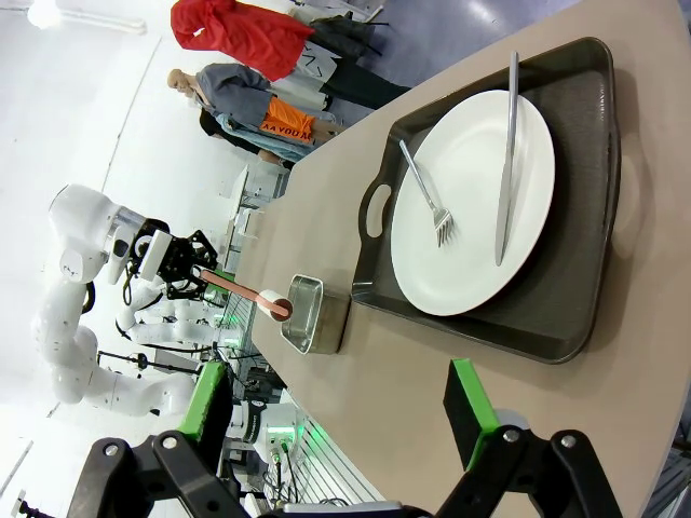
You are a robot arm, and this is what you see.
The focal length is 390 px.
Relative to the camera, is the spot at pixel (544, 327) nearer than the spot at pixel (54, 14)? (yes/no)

Yes.

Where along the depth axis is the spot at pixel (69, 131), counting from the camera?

3.67m.

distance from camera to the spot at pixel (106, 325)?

3.95m.

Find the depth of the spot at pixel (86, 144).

3.81m.

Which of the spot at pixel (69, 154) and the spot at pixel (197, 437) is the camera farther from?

The spot at pixel (69, 154).

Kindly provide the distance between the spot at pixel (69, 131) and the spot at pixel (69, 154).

0.30m.

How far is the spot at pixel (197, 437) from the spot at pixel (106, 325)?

4.79m.

